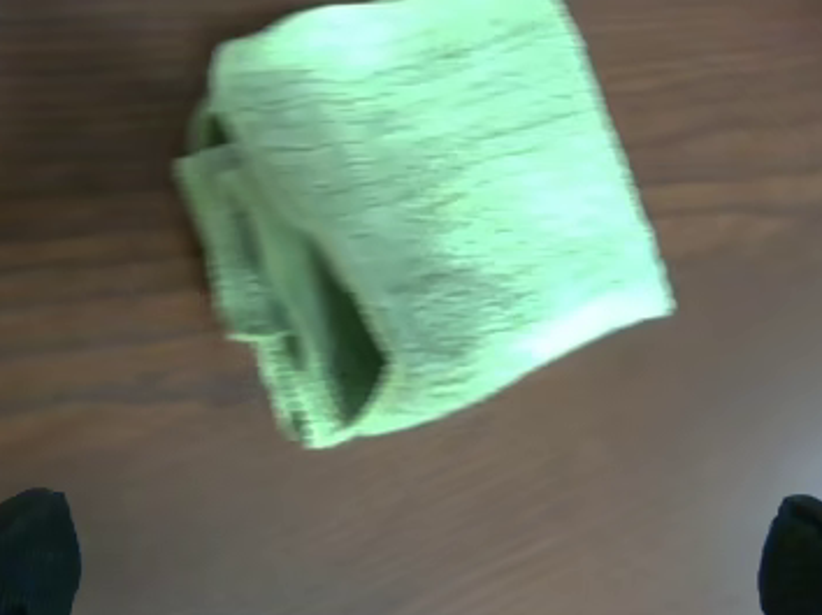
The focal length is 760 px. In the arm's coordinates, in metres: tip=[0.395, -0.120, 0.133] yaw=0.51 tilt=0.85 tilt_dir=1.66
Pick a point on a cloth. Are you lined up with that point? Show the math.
Cloth: at (430, 230)
Spot straight below the gripper: (201, 512)
Error right in the image ≈ 0.052 m
Error up in the image ≈ 0.081 m
Image right, in the arm's axes = (cos(yaw), sin(yaw)) = (cos(0.51), sin(0.51)) = (0.873, 0.488)
Image up, in the arm's axes = (-sin(yaw), cos(yaw)) = (-0.488, 0.873)
Move = error right × image right + error up × image up = 0.052 × (0.873, 0.488) + 0.081 × (-0.488, 0.873) = (0.006, 0.096) m
New position = tip + move = (0.395, -0.120) + (0.006, 0.096) = (0.401, -0.024) m
Distance to move = √(0.006² + 0.096²) = 0.096 m
Lined up (within 0.02 m)? 0.096 ≥ 0.02, so no
